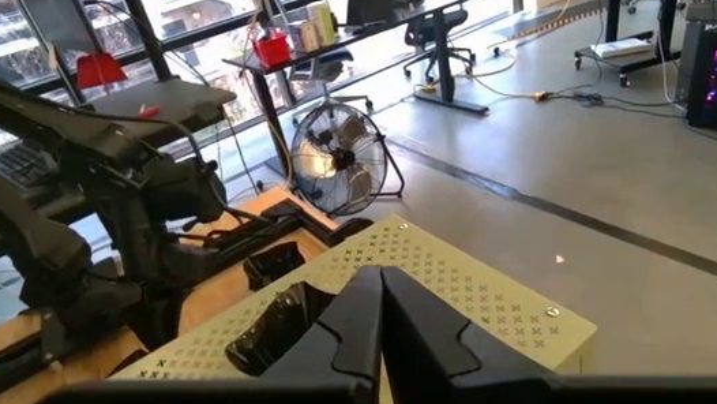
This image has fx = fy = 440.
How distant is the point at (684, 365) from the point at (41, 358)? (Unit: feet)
5.4 ft
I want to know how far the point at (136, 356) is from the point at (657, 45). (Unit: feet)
12.4 ft
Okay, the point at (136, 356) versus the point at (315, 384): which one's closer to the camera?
The point at (315, 384)
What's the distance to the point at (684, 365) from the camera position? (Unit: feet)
4.4 ft
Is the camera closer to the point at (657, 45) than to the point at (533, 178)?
Nope
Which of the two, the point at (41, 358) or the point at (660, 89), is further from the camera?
The point at (660, 89)
